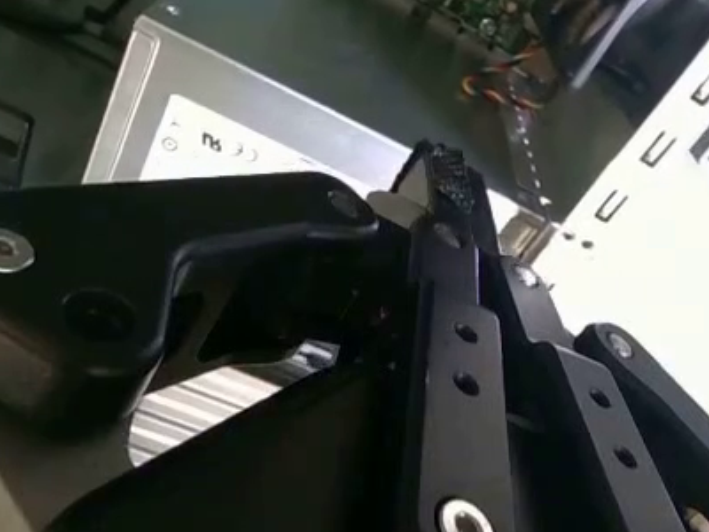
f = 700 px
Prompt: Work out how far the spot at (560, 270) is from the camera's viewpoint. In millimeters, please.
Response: About 220 millimeters.

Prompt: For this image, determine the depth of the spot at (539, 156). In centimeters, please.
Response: About 25.5 centimeters.

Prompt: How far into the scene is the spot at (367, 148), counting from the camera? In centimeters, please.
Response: About 21.8 centimeters.

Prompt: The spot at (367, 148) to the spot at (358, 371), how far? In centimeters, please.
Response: About 13.9 centimeters.

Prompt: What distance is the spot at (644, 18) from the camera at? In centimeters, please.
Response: About 18.9 centimeters.

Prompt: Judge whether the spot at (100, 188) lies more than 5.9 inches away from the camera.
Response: No.

